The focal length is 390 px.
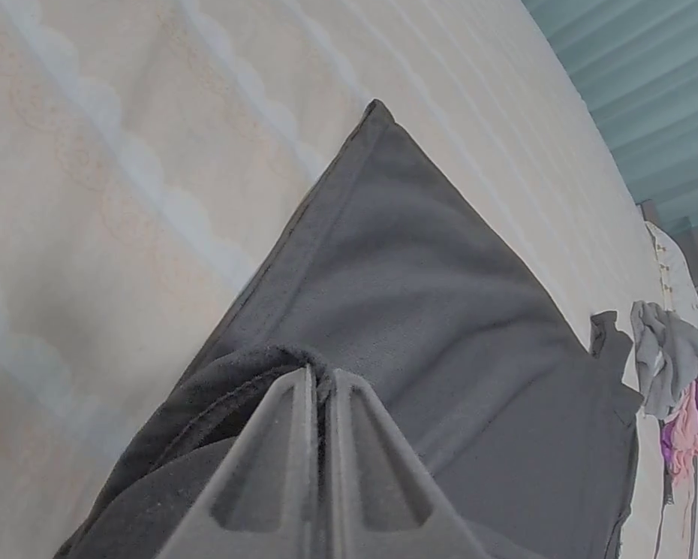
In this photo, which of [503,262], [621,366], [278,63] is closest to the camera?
[278,63]

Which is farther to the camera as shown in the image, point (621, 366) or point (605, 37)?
point (605, 37)

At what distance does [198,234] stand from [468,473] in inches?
8.01

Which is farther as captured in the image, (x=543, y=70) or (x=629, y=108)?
(x=629, y=108)

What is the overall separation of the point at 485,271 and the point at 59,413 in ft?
0.852

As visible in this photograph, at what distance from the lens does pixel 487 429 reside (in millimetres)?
251

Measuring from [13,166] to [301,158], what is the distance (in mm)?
132

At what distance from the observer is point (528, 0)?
1171mm

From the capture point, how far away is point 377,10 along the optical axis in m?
0.286

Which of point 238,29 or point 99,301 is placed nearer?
point 99,301

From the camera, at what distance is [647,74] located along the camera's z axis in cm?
119.4

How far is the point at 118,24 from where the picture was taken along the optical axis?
0.128m

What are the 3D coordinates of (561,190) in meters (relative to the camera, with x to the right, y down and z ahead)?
(0.311, -0.116, 0.519)

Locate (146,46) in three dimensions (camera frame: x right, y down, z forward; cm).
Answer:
(-9.0, -9.9, 13.7)

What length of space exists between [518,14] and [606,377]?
89.6 centimetres

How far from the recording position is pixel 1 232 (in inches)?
3.80

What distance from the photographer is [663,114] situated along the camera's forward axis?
4.187 feet

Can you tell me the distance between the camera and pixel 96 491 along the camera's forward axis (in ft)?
0.354

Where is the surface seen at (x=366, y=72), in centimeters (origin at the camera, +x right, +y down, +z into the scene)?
(1.4, -14.5, 25.0)

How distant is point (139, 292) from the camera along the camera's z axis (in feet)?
0.422

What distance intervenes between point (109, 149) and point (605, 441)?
0.538m

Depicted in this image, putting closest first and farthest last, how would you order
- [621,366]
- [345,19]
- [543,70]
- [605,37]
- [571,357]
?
[345,19], [571,357], [621,366], [543,70], [605,37]

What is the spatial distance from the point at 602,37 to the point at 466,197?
58.93 inches
